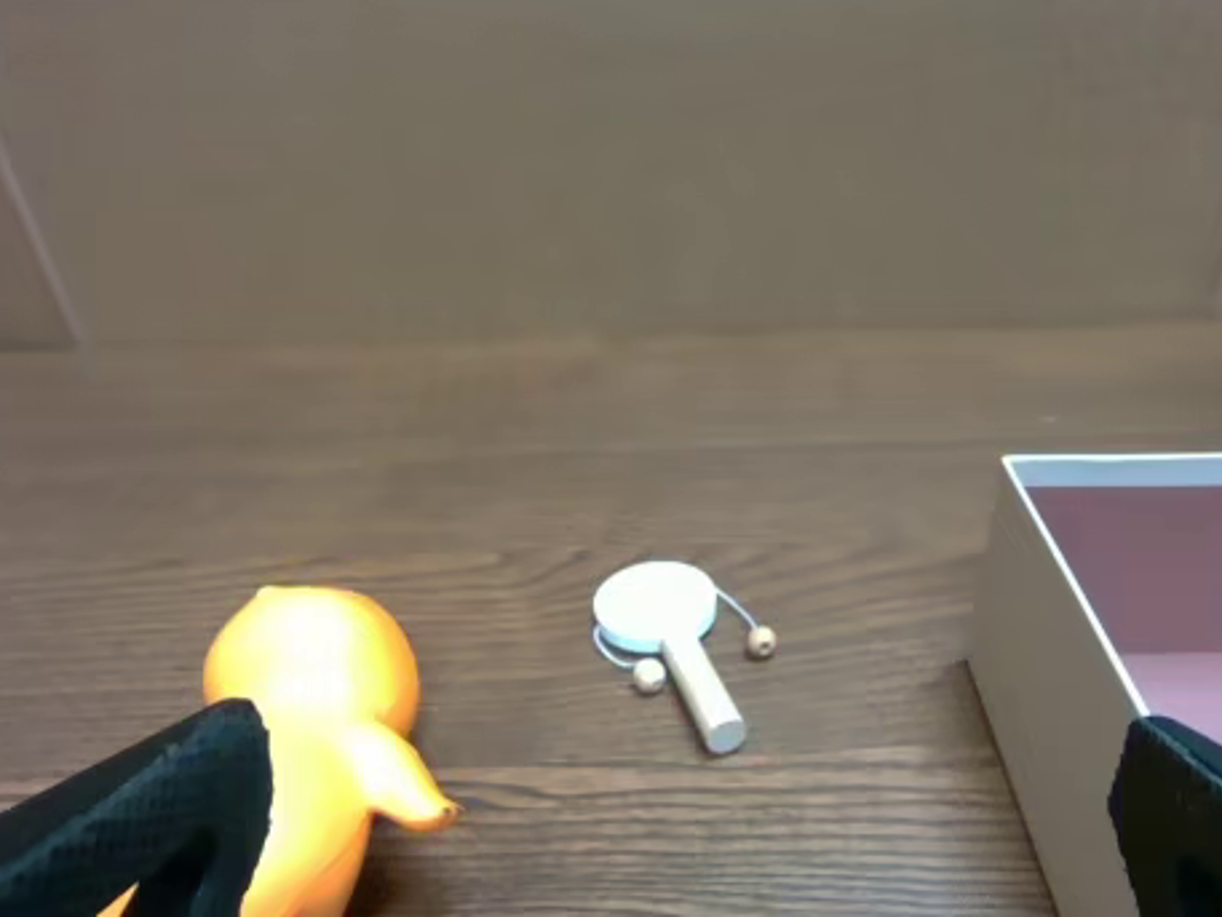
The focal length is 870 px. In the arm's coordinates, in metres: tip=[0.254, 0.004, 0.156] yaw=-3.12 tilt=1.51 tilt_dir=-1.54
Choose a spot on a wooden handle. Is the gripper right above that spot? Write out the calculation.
Wooden handle: at (709, 704)
Spot straight below the gripper: below the picture
Gap right in the picture ≈ 0.001 m
Gap up in the picture ≈ 0.148 m
Picture right, in the arm's axes = (cos(yaw), sin(yaw)) = (cos(-3.12), sin(-3.12)) = (-1.000, -0.022)
Picture up, in the arm's axes = (-sin(yaw), cos(yaw)) = (0.022, -1.000)
Move = gap right × picture right + gap up × picture up = 0.001 × (-1.000, -0.022) + 0.148 × (0.022, -1.000) = (0.002, -0.148) m
Target = tip + move = (0.254, 0.004) + (0.002, -0.148) = (0.256, -0.144) m
Length of the move = √(0.002² + (-0.148)²) = 0.148 m
Lined up (within 0.02 m)? 0.148 ≥ 0.02, so no
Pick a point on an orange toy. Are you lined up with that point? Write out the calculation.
Orange toy: at (311, 653)
Spot straight below the gripper: below the picture
Gap right in the picture ≈ -0.120 m
Gap up in the picture ≈ 0.130 m
Picture right, in the arm's axes = (cos(yaw), sin(yaw)) = (cos(-3.12), sin(-3.12)) = (-1.000, -0.022)
Picture up, in the arm's axes = (-sin(yaw), cos(yaw)) = (0.022, -1.000)
Move = gap right × picture right + gap up × picture up = -0.120 × (-1.000, -0.022) + 0.130 × (0.022, -1.000) = (0.123, -0.127) m
Target = tip + move = (0.254, 0.004) + (0.123, -0.127) = (0.377, -0.123) m
Length of the move = √(0.123² + (-0.127)²) = 0.177 m
Lined up (within 0.02 m)? 0.177 ≥ 0.02, so no
